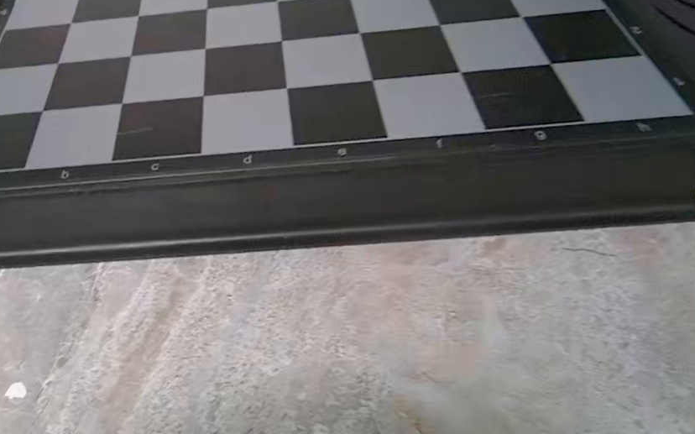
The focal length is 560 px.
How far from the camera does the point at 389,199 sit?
26.0cm

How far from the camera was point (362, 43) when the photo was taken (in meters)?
0.30

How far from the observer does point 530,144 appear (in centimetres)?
25.4

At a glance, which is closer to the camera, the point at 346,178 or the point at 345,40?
the point at 346,178

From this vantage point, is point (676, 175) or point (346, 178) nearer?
point (346, 178)

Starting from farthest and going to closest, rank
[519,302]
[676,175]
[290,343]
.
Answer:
[676,175] → [519,302] → [290,343]

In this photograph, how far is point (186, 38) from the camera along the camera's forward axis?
0.30 m

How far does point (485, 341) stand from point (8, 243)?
20.6cm

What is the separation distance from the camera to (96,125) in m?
0.24

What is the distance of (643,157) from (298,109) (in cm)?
13.8

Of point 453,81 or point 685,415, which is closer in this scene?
point 685,415

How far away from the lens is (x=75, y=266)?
233mm

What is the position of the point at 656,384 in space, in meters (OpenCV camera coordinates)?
(0.104, 0.057, 0.228)

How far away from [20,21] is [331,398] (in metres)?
0.27

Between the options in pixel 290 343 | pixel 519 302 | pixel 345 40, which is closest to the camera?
pixel 290 343

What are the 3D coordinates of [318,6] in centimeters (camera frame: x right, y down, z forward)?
(-1.9, -10.4, 32.3)

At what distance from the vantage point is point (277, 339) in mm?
221

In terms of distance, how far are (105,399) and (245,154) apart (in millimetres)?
110

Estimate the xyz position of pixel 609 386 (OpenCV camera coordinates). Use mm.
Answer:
(89, 57, 225)

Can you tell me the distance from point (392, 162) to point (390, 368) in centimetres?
7.7

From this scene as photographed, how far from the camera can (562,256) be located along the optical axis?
0.27 metres

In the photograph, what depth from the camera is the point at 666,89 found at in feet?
0.93
